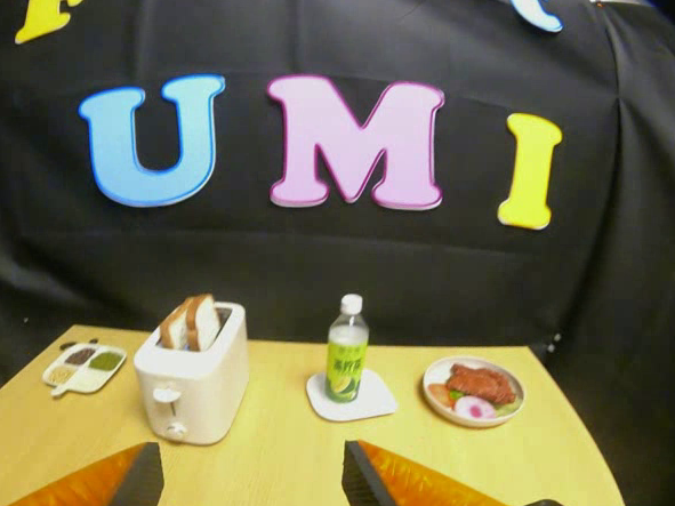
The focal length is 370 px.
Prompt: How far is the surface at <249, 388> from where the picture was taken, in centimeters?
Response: ~61.2 cm

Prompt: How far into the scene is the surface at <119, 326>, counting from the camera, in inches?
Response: ~32.0 in

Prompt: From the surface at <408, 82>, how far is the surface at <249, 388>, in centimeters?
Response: ~77.7 cm

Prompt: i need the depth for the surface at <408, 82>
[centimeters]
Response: ~72.5 cm

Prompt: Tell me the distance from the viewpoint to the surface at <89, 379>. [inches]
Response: ~21.4 in

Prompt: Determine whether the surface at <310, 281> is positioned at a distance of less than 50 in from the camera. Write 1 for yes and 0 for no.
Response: 1

